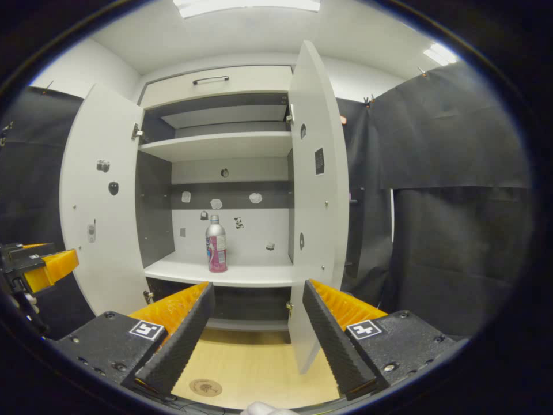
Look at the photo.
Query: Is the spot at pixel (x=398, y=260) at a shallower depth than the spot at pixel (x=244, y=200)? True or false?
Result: false
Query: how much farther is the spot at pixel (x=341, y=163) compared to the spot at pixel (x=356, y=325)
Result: about 0.131 metres
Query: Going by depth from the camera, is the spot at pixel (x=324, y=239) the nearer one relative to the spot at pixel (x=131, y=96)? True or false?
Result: true
